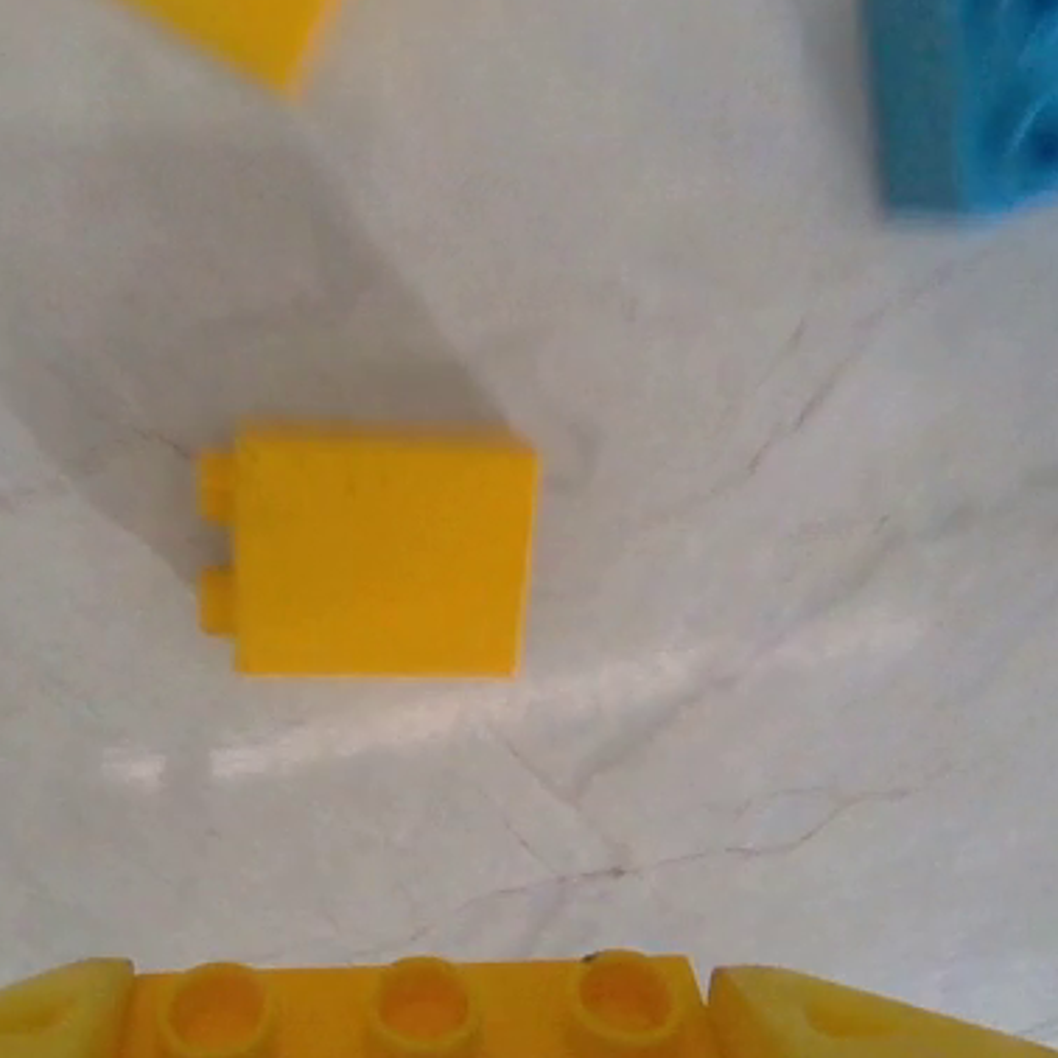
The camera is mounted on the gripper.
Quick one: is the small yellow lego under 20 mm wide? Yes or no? No
